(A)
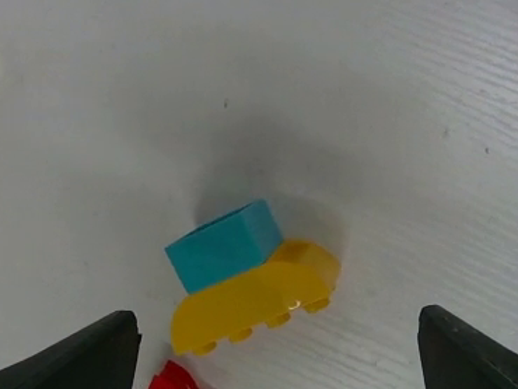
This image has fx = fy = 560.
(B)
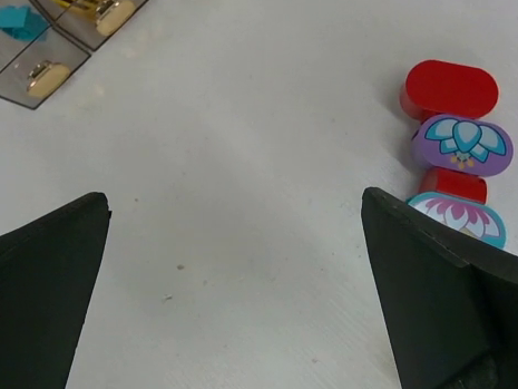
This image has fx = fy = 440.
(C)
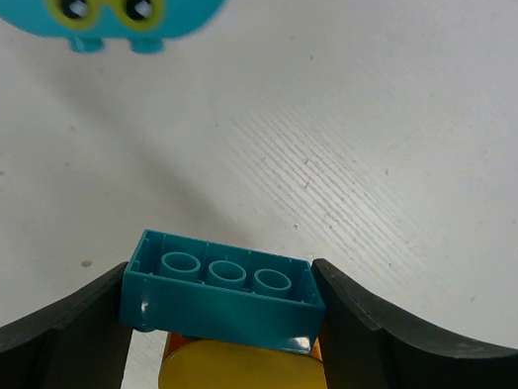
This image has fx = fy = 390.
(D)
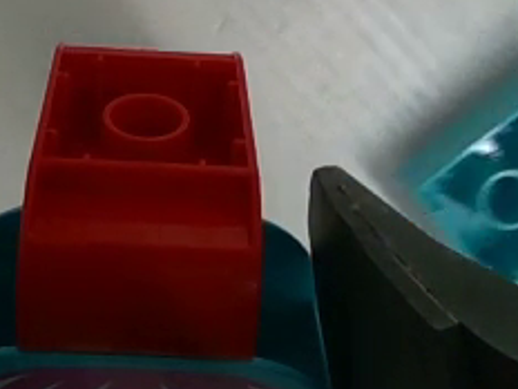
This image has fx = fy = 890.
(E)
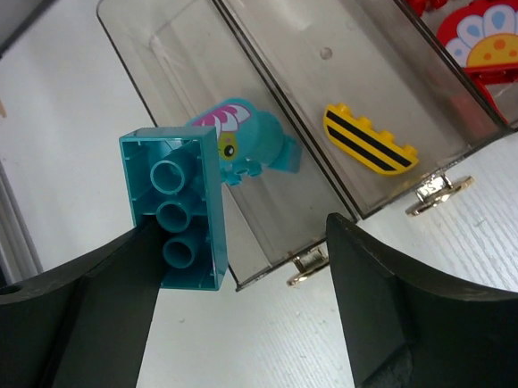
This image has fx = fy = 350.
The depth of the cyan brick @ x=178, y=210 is 13.7 cm.
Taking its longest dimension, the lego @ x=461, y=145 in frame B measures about 6.4 cm.
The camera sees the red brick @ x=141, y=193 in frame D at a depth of 11.3 cm.
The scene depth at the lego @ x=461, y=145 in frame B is 30.2 cm.
